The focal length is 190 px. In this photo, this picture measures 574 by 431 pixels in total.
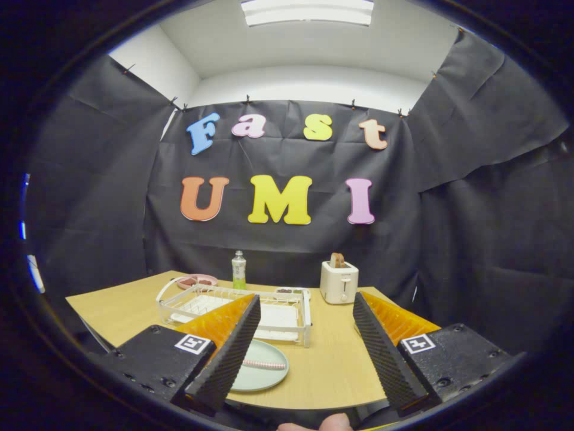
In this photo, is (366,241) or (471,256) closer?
(471,256)

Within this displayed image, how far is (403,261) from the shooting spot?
0.961 meters

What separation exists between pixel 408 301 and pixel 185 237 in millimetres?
1460

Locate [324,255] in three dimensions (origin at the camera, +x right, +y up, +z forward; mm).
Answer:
(201, -249, 1018)

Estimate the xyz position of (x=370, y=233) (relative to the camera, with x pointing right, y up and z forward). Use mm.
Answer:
(479, -120, 1036)

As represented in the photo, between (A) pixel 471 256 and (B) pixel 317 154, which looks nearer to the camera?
(A) pixel 471 256

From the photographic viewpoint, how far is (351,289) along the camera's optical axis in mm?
662

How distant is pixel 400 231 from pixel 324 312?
0.744m

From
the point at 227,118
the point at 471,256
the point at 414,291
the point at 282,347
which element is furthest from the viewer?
the point at 227,118

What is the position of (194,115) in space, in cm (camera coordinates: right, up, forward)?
(-74.6, 88.0, 115.7)

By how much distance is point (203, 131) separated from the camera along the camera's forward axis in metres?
1.114

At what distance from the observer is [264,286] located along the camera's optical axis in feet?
2.995

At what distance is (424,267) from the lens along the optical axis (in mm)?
884

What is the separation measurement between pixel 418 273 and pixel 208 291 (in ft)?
3.794

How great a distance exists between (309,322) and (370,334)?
356 millimetres

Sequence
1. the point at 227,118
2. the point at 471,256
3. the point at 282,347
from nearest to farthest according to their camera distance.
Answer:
the point at 282,347 → the point at 471,256 → the point at 227,118

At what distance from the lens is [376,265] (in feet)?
3.294

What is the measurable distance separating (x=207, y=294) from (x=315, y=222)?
695mm

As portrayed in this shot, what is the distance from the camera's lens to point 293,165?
109.0 cm

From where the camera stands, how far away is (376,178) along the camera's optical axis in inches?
41.43

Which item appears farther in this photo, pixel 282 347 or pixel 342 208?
pixel 342 208

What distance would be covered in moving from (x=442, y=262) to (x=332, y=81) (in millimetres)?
1711

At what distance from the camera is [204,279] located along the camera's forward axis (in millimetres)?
856
